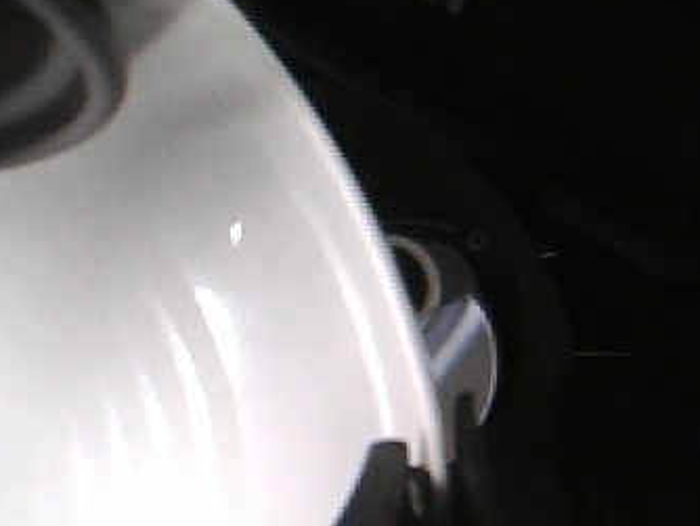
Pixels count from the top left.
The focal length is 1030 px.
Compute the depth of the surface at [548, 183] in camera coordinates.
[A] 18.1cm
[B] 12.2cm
A
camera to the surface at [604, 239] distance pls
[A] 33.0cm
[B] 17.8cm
B
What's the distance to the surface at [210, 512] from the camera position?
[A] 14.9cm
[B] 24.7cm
A
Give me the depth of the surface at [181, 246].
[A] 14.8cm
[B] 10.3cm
A
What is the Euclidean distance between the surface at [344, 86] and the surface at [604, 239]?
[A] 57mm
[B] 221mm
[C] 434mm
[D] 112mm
A
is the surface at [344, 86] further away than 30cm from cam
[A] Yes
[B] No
B
